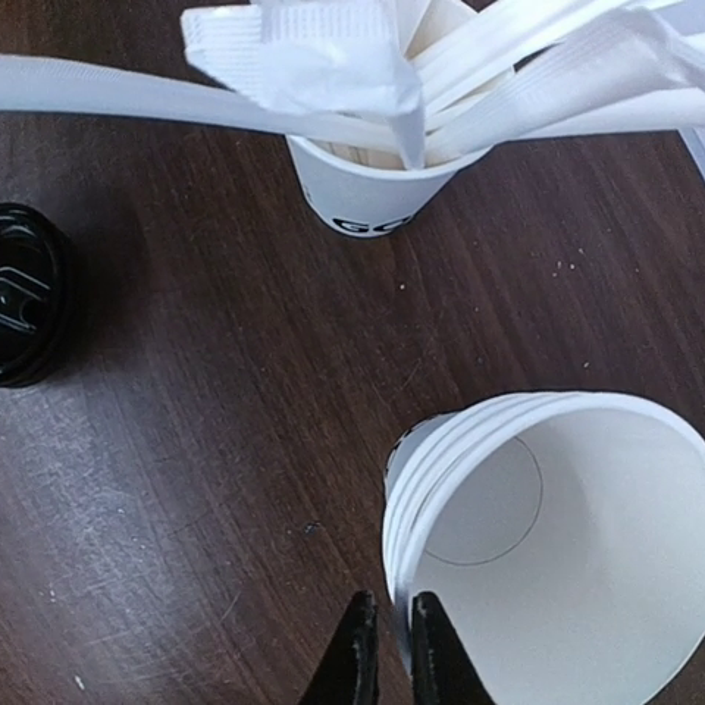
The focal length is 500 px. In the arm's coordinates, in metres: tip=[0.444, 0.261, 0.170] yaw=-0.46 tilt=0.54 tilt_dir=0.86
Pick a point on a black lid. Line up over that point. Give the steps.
Black lid: at (2, 272)
Where the gripper would land: (347, 491)
Gap right in the picture ~ -0.180 m
Gap up in the picture ~ 0.107 m
Picture right, in the arm's axes = (cos(yaw), sin(yaw)) = (cos(-0.46), sin(-0.46)) = (0.896, -0.444)
Picture up, in the arm's axes = (-sin(yaw), cos(yaw)) = (0.444, 0.896)
Move = gap right * picture right + gap up * picture up = -0.180 * (0.896, -0.444) + 0.107 * (0.444, 0.896) = (-0.114, 0.176) m
Goal = tip + move = (0.444, 0.261) + (-0.114, 0.176) = (0.330, 0.437) m
Distance to move = sqrt((-0.114)**2 + 0.176**2) = 0.210 m
Lined up already (within 0.02 m)? 0.210 >= 0.02, so no
